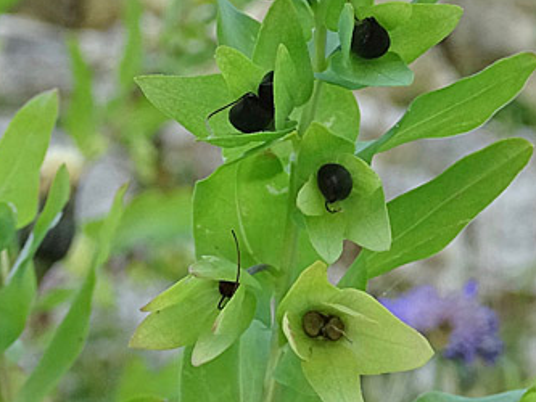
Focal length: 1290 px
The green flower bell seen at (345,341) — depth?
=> 14.5 centimetres
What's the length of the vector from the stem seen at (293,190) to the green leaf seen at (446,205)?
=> 1.9 centimetres
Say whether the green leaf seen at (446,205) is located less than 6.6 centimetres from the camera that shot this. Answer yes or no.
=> no
